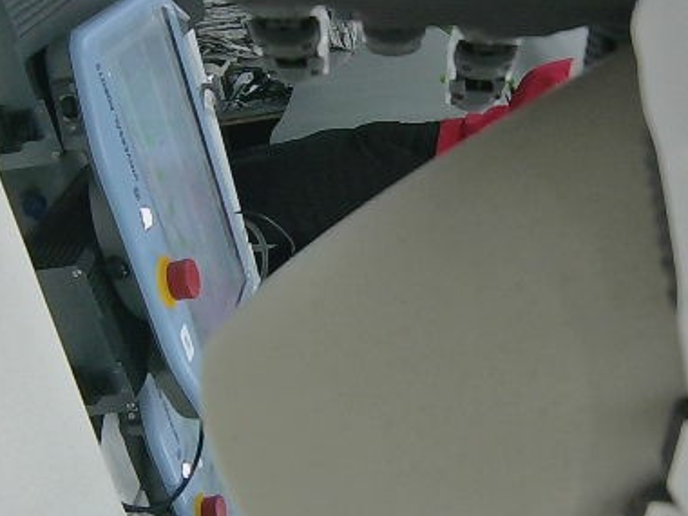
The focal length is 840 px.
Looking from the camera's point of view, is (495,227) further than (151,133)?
No

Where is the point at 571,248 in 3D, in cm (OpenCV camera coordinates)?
(2.9, -0.1, 10.6)

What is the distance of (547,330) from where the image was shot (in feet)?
0.348

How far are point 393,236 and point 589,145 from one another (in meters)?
0.030

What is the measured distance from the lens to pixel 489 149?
0.116 metres

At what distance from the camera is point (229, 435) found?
13.4 centimetres

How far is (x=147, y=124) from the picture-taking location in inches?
23.90

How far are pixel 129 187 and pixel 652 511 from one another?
1.596ft

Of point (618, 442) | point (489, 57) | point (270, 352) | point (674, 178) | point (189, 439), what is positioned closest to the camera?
point (674, 178)

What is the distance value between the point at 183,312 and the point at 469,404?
50.9 cm

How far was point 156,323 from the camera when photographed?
575mm

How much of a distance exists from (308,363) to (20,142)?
46.1 centimetres

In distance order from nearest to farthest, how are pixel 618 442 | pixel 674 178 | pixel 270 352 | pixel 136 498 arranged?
pixel 674 178, pixel 618 442, pixel 270 352, pixel 136 498

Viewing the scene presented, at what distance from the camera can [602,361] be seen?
0.103 m

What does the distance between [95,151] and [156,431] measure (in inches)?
10.75

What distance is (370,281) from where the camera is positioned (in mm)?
119

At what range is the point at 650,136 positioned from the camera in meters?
0.104

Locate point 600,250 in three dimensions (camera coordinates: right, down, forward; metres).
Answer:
(0.032, -0.001, 0.104)

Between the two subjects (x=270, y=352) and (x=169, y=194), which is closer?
(x=270, y=352)

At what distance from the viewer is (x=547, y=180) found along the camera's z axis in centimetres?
10.9

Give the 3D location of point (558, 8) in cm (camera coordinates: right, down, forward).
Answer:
(2.3, -2.7, 8.8)

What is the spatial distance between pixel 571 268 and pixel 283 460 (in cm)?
5.4

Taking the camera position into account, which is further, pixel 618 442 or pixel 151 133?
pixel 151 133
